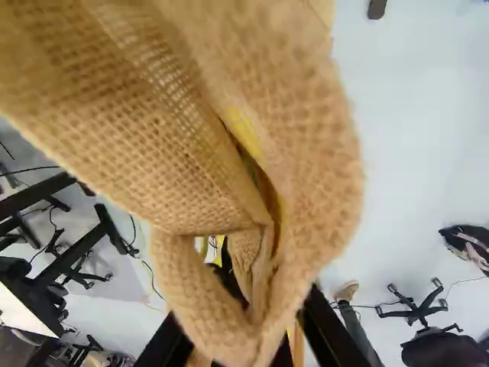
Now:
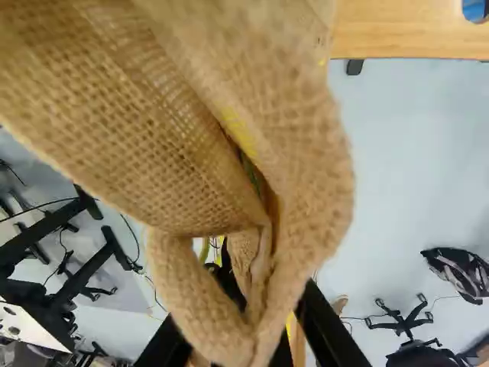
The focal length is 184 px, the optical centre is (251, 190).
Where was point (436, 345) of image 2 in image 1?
[456, 330]
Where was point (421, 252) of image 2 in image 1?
[439, 231]
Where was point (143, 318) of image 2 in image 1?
[139, 308]
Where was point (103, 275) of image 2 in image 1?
[97, 260]
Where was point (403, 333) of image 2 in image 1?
[417, 321]
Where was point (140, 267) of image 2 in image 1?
[137, 251]
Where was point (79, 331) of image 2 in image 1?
[73, 323]
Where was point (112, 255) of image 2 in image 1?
[106, 236]
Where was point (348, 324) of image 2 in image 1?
[357, 314]
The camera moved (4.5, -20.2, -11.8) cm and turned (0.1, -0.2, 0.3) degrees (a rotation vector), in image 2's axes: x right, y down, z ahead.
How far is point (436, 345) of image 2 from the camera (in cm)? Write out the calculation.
Same point in image 1: (456, 330)
Lens distortion: too large to triangulate
Depth: about 136.2 cm
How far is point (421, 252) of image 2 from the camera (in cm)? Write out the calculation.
Same point in image 1: (439, 231)
Lens distortion: small
Without the rotation = (439, 231) rotated by (-0.1, 0.2, -0.3) degrees = (441, 230)
Disparity in y = 230 - 252 = -22 px
Pixels from centre = 230 - 190 = 40 px
Depth = (focal length * move down - pixels from centre * move ahead) / disparity = (184 * (-20.2) - 40 * (-11.8)) / (-22) = (-3716.8 - (-472)) / (-22) = -3244.8 / (-22) = 147.5 cm
